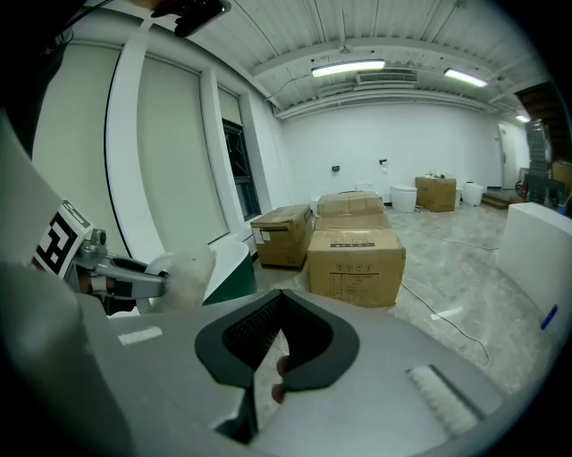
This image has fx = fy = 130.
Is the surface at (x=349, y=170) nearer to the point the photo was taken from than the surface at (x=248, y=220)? No
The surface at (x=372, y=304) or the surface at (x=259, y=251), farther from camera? surface at (x=259, y=251)
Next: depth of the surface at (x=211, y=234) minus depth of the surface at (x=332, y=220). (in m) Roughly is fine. 0.3
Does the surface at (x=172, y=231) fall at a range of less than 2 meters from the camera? Yes
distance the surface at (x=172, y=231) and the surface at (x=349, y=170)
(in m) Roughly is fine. 3.2
